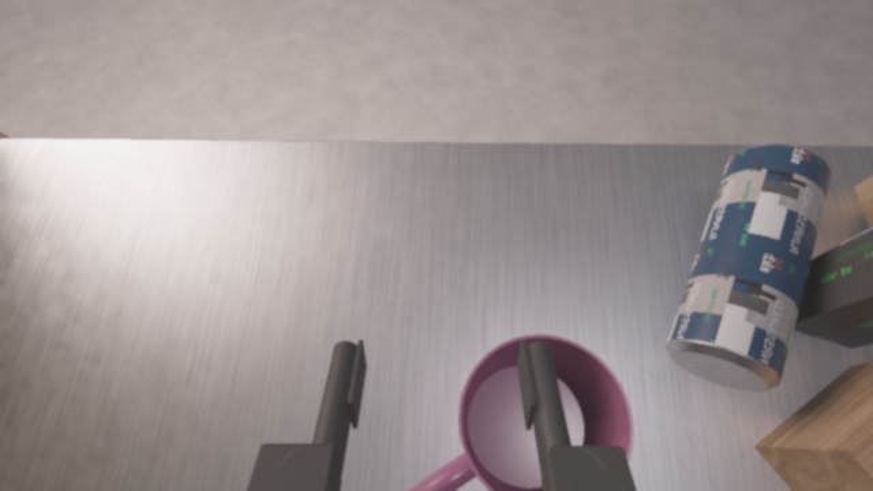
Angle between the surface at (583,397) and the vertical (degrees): 4
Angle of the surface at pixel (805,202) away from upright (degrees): 72
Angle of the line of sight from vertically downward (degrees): 22
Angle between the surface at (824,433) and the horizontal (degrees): 90
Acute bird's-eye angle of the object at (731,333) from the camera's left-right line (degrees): 64
